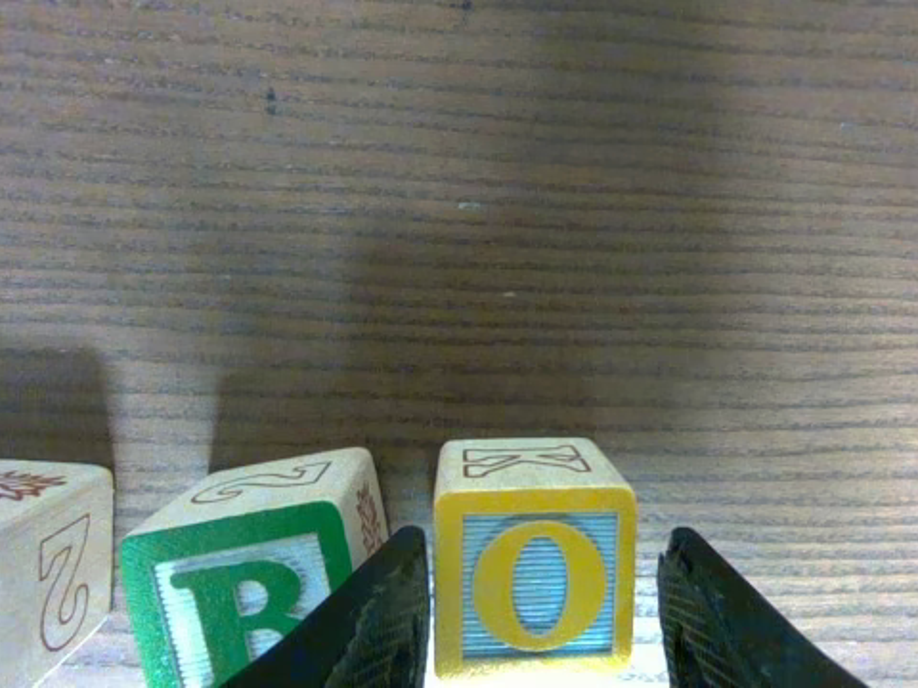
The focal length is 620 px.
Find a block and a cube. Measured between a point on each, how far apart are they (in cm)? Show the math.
Block: pixel (532, 497), depth ≈ 8.3 cm
Cube: pixel (243, 553), depth ≈ 8.3 cm
Gap across the image ≈ 3.9 cm
Depth gap = 8.3 - 8.3 = 0.0 cm
Total distance = √(gap across the image² + depth gap²) = √(3.9² + 0.0²) = 3.9 cm
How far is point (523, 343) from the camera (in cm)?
11.6
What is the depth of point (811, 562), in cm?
12.8
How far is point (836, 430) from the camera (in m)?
0.126
